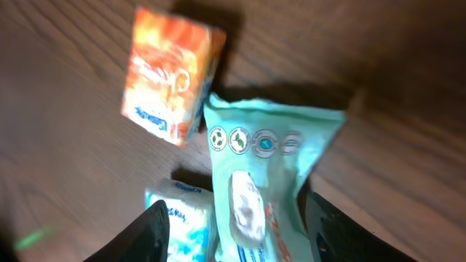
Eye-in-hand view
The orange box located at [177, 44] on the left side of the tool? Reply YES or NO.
YES
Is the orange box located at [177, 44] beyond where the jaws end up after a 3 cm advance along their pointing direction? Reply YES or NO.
YES
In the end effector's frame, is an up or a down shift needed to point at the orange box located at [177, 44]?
up
